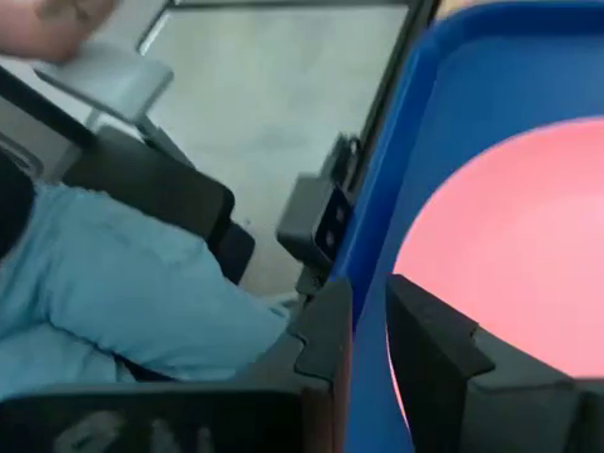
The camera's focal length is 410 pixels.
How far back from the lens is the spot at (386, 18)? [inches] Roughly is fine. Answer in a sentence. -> The camera sees the spot at (386, 18) at a depth of 56 in.
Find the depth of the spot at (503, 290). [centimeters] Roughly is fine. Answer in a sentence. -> Along the camera's viewing axis, the spot at (503, 290) is 22 cm out.
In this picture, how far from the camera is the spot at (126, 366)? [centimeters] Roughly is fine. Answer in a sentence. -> The camera is separated from the spot at (126, 366) by 57 cm.
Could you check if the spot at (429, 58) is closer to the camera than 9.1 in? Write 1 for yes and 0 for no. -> 0
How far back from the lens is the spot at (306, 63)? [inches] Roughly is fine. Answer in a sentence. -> The distance between the lens and the spot at (306, 63) is 57 in.
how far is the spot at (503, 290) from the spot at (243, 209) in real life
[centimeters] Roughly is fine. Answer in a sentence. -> Going straight from the spot at (243, 209) to the spot at (503, 290) covers 105 cm.
